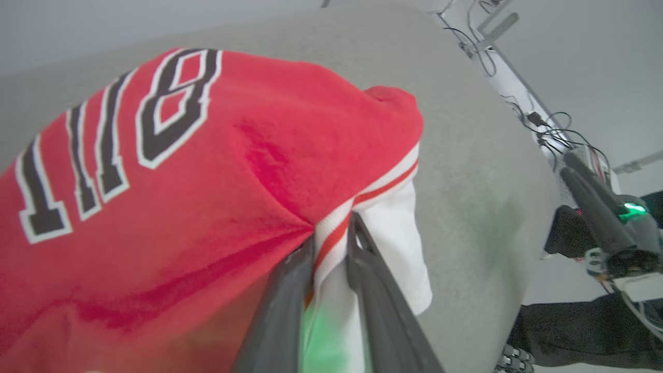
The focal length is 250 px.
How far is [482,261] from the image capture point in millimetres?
324

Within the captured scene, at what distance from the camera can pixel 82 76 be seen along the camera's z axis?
21.9 cm

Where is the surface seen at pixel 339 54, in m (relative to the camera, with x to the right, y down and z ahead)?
(0.014, -0.176, 0.356)

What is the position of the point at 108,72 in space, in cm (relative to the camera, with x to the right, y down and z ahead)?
(-20.8, -10.1, 23.0)

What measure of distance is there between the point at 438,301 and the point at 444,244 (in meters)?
0.06

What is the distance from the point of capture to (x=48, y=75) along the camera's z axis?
0.685 feet

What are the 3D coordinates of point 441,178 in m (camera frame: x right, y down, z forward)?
(0.150, 0.000, 0.339)

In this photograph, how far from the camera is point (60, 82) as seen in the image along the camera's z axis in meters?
0.21

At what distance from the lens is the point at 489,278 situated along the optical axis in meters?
0.32

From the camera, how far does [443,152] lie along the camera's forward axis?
362mm

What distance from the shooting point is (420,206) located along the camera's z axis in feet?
0.99

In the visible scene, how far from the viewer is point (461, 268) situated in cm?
30.1

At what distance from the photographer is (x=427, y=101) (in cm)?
38.0
